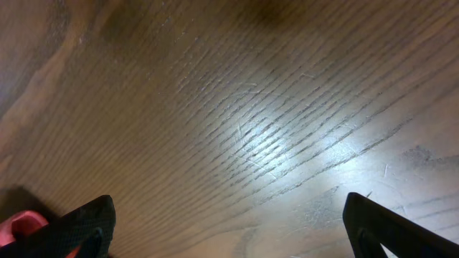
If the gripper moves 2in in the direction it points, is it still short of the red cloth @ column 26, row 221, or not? Yes.
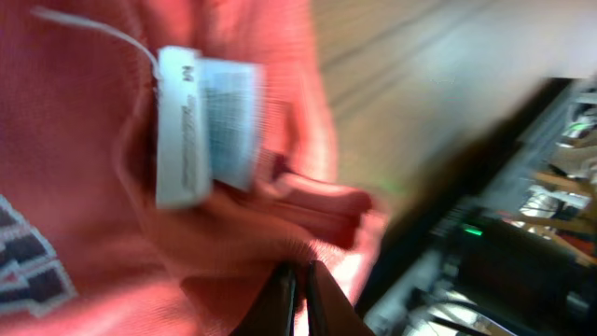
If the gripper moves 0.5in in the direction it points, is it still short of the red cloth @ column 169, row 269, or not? Yes.
